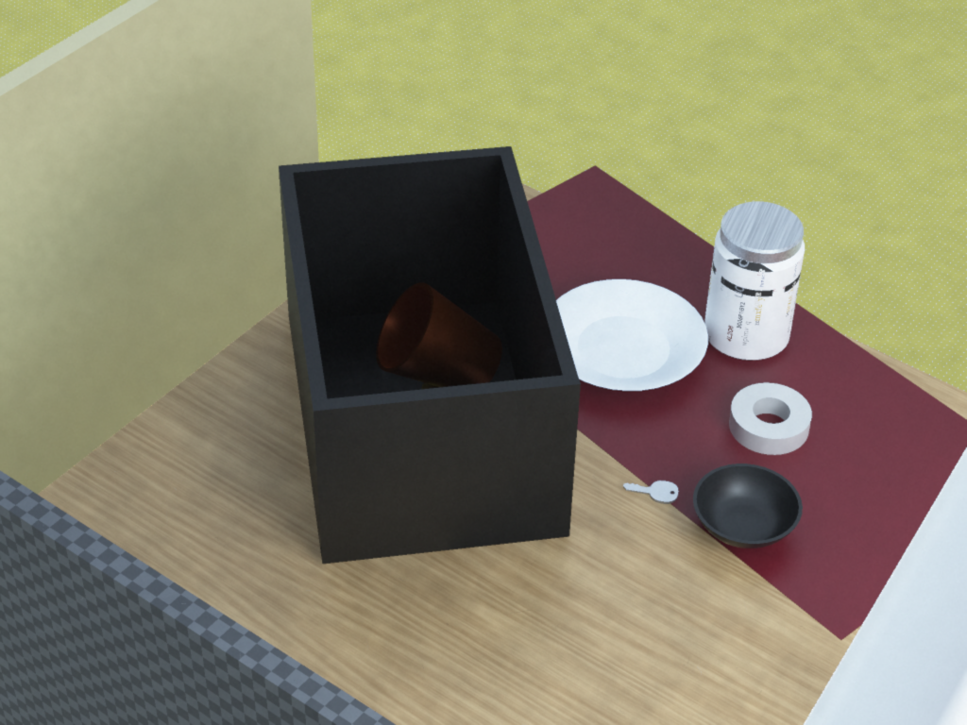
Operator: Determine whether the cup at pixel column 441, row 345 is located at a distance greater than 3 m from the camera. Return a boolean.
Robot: False
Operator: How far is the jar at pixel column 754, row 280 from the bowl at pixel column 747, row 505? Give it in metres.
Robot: 0.2
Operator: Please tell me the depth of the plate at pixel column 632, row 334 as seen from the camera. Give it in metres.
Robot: 1.7
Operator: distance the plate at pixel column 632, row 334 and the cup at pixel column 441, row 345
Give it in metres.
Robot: 0.2
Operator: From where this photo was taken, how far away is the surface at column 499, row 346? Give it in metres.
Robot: 1.6
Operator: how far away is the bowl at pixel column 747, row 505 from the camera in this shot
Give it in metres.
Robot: 1.6
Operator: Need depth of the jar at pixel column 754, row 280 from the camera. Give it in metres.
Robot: 1.6
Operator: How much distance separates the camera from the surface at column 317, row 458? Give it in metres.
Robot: 1.4
